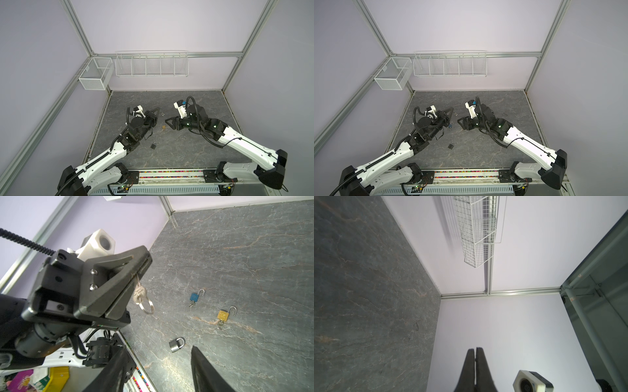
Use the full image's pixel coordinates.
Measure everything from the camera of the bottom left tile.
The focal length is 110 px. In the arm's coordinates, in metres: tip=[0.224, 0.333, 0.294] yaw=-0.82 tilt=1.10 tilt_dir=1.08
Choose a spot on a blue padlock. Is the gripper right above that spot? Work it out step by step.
Blue padlock: pixel (194, 296)
Going straight down, the gripper lands at: (213, 357)
Gap right in the picture ≈ -0.016 m
Gap up in the picture ≈ 0.174 m
Picture right, in the arm's axes = (cos(yaw), sin(yaw)) = (cos(-0.82), sin(-0.82)) = (0.682, -0.731)
Picture up, in the arm's axes = (-sin(yaw), cos(yaw)) = (0.731, 0.682)
Move = gap right × picture right + gap up × picture up = -0.016 × (0.682, -0.731) + 0.174 × (0.731, 0.682) = (0.116, 0.130) m
Goal = tip + move = (0.224, 0.333) + (0.116, 0.130) = (0.340, 0.463) m
Distance to move = √(0.116² + 0.130²) = 0.174 m
Lined up (within 0.02 m)? 0.174 ≥ 0.02, so no
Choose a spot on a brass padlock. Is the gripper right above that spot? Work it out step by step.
Brass padlock: pixel (223, 315)
Going straight down, the gripper lands at: (213, 357)
Gap right in the picture ≈ 0.052 m
Gap up in the picture ≈ 0.098 m
Picture right, in the arm's axes = (cos(yaw), sin(yaw)) = (cos(-0.82), sin(-0.82)) = (0.682, -0.731)
Picture up, in the arm's axes = (-sin(yaw), cos(yaw)) = (0.731, 0.682)
Move = gap right × picture right + gap up × picture up = 0.052 × (0.682, -0.731) + 0.098 × (0.731, 0.682) = (0.107, 0.029) m
Goal = tip + move = (0.224, 0.333) + (0.107, 0.029) = (0.331, 0.362) m
Distance to move = √(0.107² + 0.029²) = 0.111 m
Lined up (within 0.02 m)? 0.111 ≥ 0.02, so no
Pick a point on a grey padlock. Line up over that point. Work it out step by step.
Grey padlock: pixel (176, 345)
Going straight down, the gripper lands at: (213, 357)
Gap right in the picture ≈ -0.102 m
Gap up in the picture ≈ 0.033 m
Picture right, in the arm's axes = (cos(yaw), sin(yaw)) = (cos(-0.82), sin(-0.82)) = (0.682, -0.731)
Picture up, in the arm's axes = (-sin(yaw), cos(yaw)) = (0.731, 0.682)
Move = gap right × picture right + gap up × picture up = -0.102 × (0.682, -0.731) + 0.033 × (0.731, 0.682) = (-0.045, 0.097) m
Goal = tip + move = (0.224, 0.333) + (-0.045, 0.097) = (0.179, 0.430) m
Distance to move = √((-0.045)² + 0.097²) = 0.107 m
Lined up before moving (within 0.02 m)? 0.107 ≥ 0.02, so no
